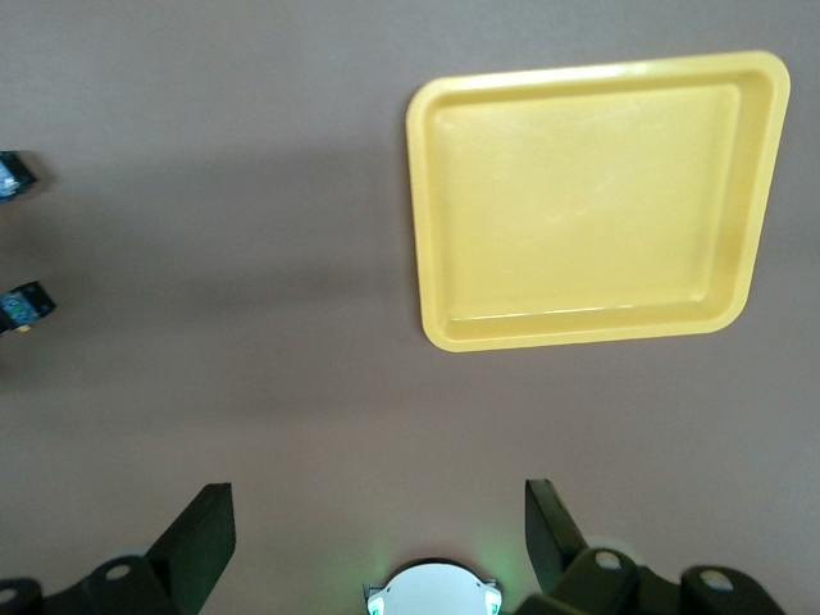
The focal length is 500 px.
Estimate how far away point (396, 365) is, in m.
0.556
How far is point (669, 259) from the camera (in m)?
0.510
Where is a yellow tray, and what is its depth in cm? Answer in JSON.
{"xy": [591, 197], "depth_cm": 48.4}
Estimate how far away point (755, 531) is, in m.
0.661
